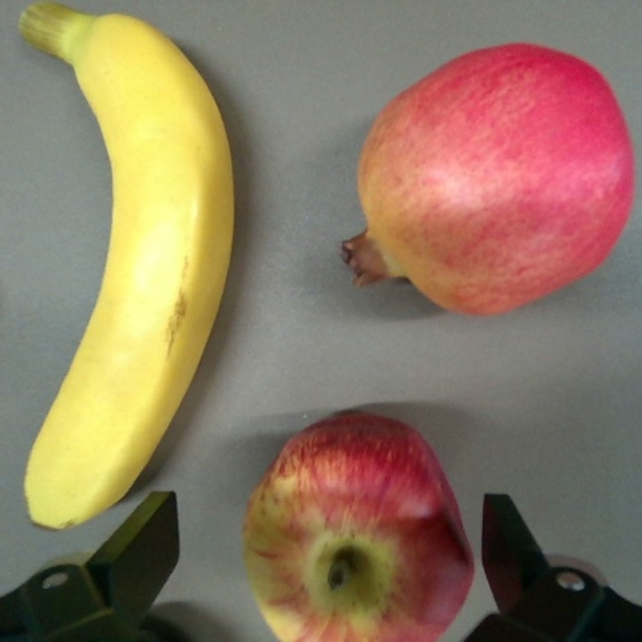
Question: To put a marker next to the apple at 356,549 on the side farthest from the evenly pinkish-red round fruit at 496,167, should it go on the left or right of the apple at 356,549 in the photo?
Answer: left

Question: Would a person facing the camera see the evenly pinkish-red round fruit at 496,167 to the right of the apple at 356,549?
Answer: no

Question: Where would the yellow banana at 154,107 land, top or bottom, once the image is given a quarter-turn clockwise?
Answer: top

